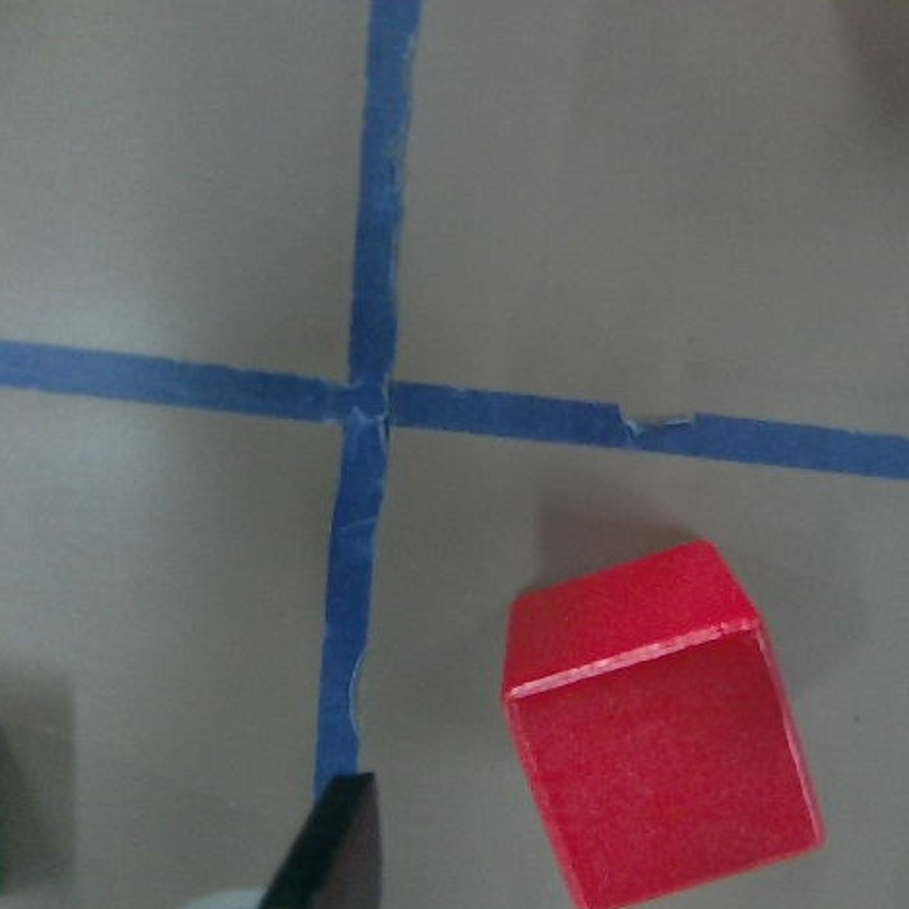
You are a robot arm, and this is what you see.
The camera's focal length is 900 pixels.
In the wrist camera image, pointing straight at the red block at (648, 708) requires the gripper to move up.
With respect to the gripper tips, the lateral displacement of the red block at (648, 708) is 0.1 centimetres to the right.
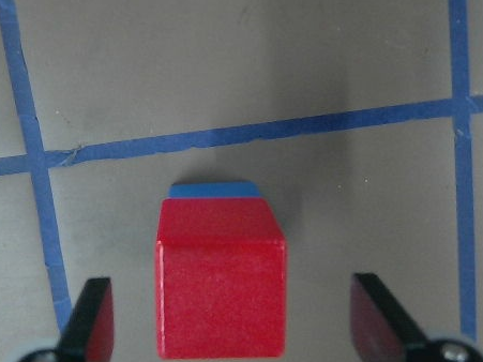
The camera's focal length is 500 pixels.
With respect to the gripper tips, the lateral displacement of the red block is 0.2 centimetres to the left.
